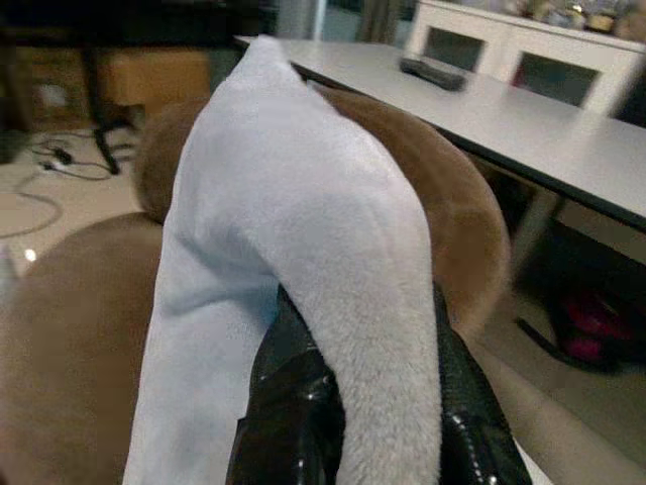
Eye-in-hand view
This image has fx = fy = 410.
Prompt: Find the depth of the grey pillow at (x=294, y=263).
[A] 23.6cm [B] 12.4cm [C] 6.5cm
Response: C

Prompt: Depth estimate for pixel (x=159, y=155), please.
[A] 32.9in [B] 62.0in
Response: A

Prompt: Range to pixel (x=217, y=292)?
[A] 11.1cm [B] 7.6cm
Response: A

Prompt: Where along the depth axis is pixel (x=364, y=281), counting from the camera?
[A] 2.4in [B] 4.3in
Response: A

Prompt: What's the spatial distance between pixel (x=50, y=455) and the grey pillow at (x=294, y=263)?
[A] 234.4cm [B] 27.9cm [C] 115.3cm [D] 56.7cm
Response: D

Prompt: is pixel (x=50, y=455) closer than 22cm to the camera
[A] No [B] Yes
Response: A

